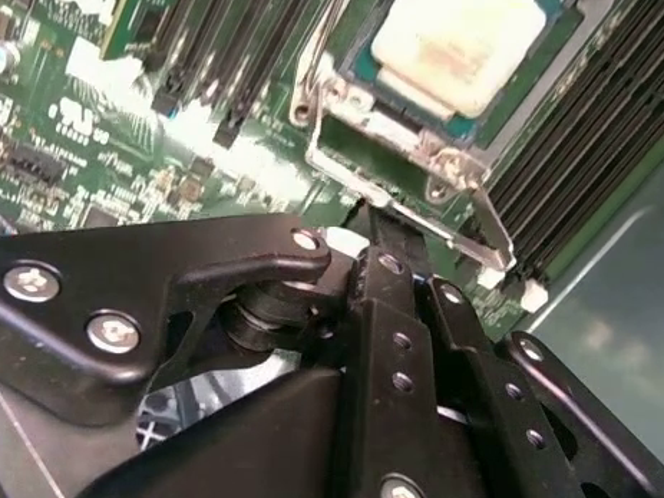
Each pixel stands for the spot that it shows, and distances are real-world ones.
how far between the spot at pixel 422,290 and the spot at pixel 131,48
11 centimeters
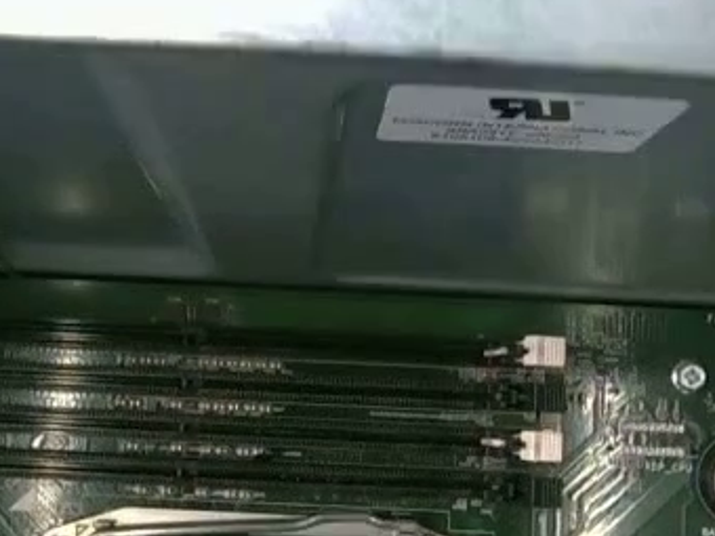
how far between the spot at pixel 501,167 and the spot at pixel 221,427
11 centimeters
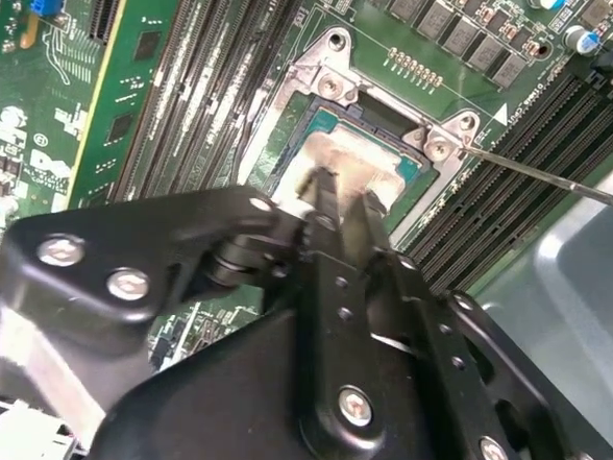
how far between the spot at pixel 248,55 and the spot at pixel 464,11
7 centimeters
